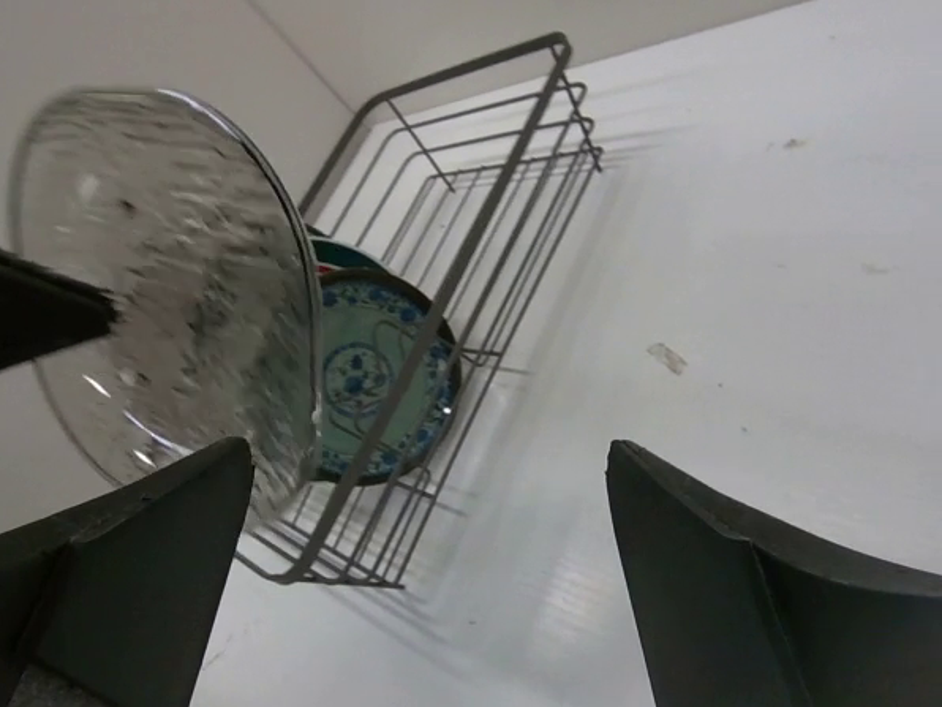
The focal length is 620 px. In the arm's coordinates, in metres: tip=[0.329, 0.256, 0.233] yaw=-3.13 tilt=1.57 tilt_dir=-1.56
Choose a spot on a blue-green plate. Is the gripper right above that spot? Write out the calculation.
Blue-green plate: at (375, 312)
Spot straight below the gripper: (728, 662)
Error right in the picture ≈ -0.152 m
Error up in the picture ≈ 0.240 m
Picture right, in the arm's axes = (cos(yaw), sin(yaw)) = (cos(-3.13), sin(-3.13)) = (-1.000, -0.012)
Picture up, in the arm's axes = (-sin(yaw), cos(yaw)) = (0.012, -1.000)
Move = error right × picture right + error up × picture up = -0.152 × (-1.000, -0.012) + 0.240 × (0.012, -1.000) = (0.155, -0.238) m
Goal = tip + move = (0.329, 0.256) + (0.155, -0.238) = (0.484, 0.018) m
Length of the move = √(0.155² + (-0.238)²) = 0.284 m
Lined up (within 0.02 m)? 0.284 ≥ 0.02, so no
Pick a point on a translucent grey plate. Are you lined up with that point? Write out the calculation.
Translucent grey plate: at (146, 198)
Spot straight below the gripper: (728, 662)
Error right in the picture ≈ -0.075 m
Error up in the picture ≈ 0.099 m
Picture right, in the arm's axes = (cos(yaw), sin(yaw)) = (cos(-3.13), sin(-3.13)) = (-1.000, -0.012)
Picture up, in the arm's axes = (-sin(yaw), cos(yaw)) = (0.012, -1.000)
Move = error right × picture right + error up × picture up = -0.075 × (-1.000, -0.012) + 0.099 × (0.012, -1.000) = (0.076, -0.098) m
Goal = tip + move = (0.329, 0.256) + (0.076, -0.098) = (0.405, 0.158) m
Length of the move = √(0.076² + (-0.098)²) = 0.124 m
Lined up (within 0.02 m)? 0.124 ≥ 0.02, so no
